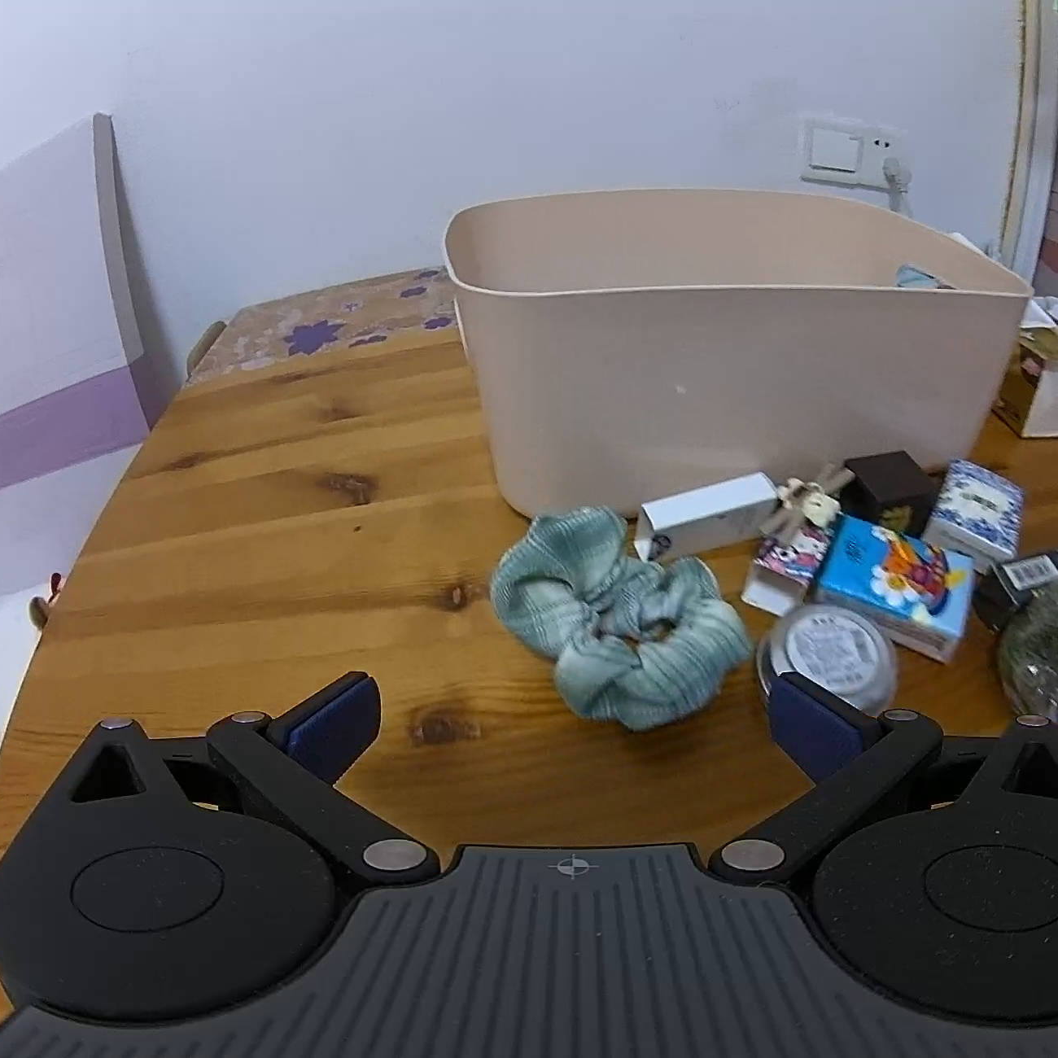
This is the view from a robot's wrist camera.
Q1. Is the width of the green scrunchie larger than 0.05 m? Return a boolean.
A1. true

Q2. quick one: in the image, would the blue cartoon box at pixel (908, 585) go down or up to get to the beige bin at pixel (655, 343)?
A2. up

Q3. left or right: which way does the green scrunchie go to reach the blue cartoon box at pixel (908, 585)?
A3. right

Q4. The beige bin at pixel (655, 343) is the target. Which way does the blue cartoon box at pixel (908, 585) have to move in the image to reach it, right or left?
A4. left

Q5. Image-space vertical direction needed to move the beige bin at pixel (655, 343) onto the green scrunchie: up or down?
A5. down

